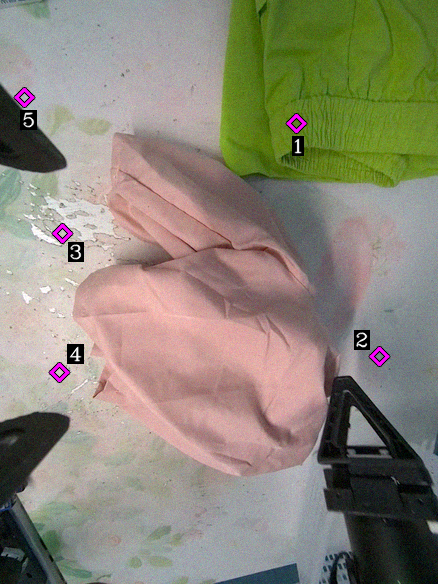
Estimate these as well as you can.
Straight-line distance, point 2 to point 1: 36.7 cm.
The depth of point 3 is 27.7 cm.
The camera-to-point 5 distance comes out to 23.4 cm.
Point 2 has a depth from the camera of 42.1 cm.
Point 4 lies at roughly 33.4 cm from the camera.
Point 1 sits 24.7 cm from the camera.
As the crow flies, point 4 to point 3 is 19.6 cm.
